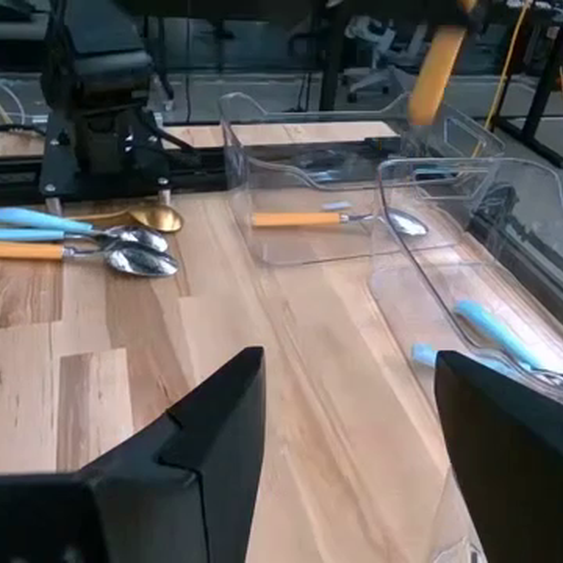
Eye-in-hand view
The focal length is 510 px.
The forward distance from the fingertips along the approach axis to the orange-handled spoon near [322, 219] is 413 millimeters.
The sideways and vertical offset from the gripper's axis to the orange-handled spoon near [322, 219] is 5 millimeters to the left and 69 millimeters down.
